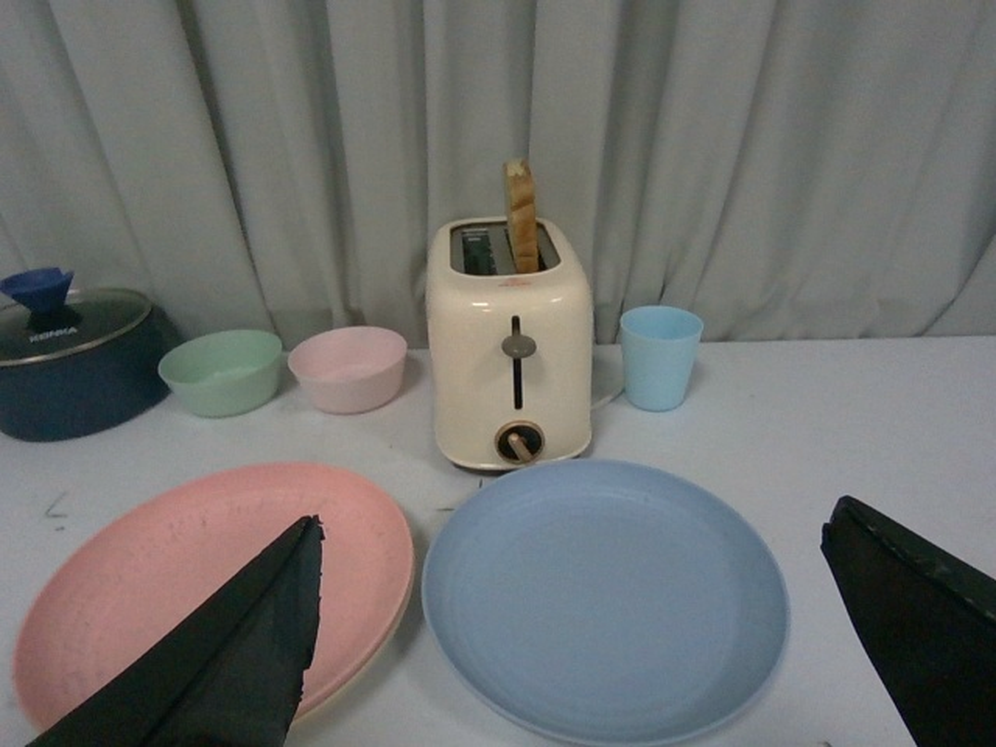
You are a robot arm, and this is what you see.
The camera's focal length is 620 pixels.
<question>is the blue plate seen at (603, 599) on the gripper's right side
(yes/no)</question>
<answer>Yes</answer>
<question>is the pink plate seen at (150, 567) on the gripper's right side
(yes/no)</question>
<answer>No</answer>
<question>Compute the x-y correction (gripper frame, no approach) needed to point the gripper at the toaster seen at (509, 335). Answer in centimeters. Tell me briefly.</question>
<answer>Go 0.1cm left and 13.0cm down.</answer>
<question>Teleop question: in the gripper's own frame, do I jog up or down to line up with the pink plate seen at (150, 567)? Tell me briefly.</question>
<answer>Go down.</answer>
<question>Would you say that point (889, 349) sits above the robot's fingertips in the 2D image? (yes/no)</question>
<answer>Yes.</answer>
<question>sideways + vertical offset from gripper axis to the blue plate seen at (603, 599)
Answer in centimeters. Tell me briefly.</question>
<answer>Move the gripper 5.9cm right and 25.4cm down.</answer>
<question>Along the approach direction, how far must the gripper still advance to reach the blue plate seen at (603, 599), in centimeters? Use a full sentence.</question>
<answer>The along-axis distance from the fingertips to the blue plate seen at (603, 599) works out to 20.1cm.</answer>
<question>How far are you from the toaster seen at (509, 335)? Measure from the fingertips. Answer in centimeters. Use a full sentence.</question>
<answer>The gap from the gripper tips to the toaster seen at (509, 335) is around 36.0cm.</answer>
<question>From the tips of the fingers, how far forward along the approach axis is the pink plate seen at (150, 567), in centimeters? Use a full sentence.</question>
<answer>The forward distance from the fingertips along the gripper's pointing direction to the pink plate seen at (150, 567) is 22.7cm.</answer>
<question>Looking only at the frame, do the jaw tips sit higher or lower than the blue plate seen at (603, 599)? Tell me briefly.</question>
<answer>In the frame, the jaw tips appear higher than the blue plate seen at (603, 599).</answer>
